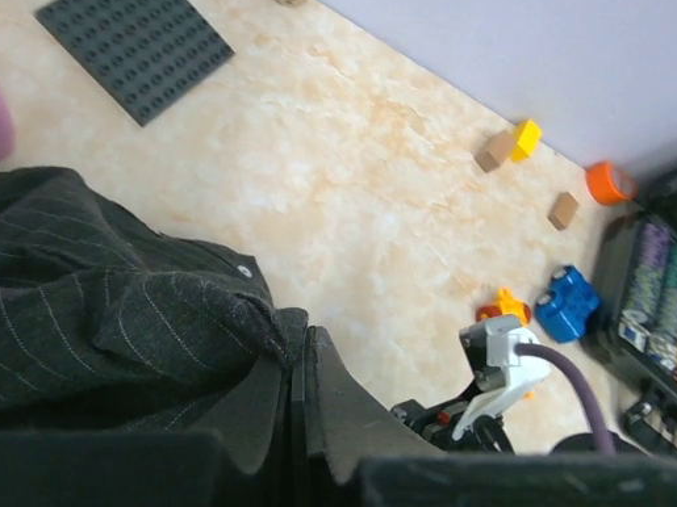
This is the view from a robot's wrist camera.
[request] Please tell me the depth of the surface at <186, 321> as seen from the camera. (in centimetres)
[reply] About 15 centimetres
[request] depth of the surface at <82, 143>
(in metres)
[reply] About 0.47 metres
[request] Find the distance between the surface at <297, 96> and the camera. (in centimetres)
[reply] About 60 centimetres
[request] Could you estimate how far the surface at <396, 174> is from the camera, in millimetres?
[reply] About 638 millimetres
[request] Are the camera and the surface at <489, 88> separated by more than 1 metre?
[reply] Nope
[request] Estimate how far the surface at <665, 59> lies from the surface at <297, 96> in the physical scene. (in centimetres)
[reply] About 40 centimetres
